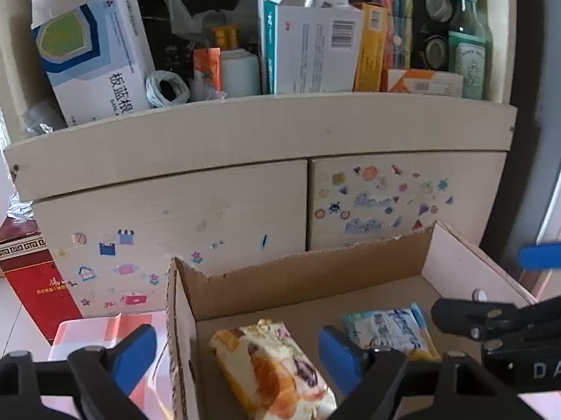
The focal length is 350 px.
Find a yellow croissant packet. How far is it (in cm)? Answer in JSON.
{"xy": [273, 372], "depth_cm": 22.1}
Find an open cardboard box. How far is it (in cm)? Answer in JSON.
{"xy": [289, 270], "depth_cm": 33.2}
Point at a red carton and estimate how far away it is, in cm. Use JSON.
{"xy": [34, 281], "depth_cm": 54.4}
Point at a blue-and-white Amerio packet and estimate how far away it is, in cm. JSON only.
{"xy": [389, 325], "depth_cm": 28.1}
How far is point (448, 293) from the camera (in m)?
0.32
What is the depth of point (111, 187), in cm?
28.9
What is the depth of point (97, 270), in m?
0.34
